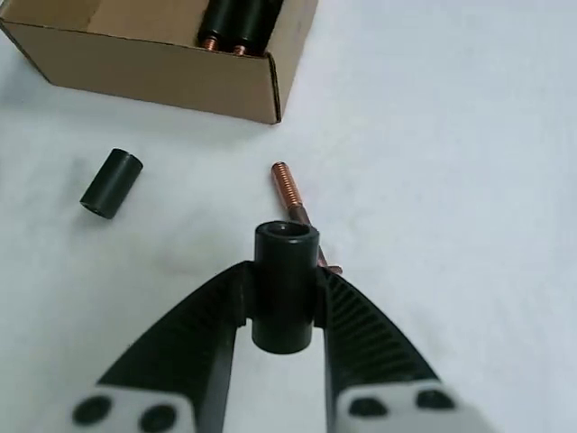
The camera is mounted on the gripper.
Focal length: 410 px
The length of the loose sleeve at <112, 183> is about 0.036 m.
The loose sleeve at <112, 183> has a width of 0.018 m.
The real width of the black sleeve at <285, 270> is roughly 0.020 m.
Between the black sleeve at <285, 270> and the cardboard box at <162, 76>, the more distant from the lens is the cardboard box.
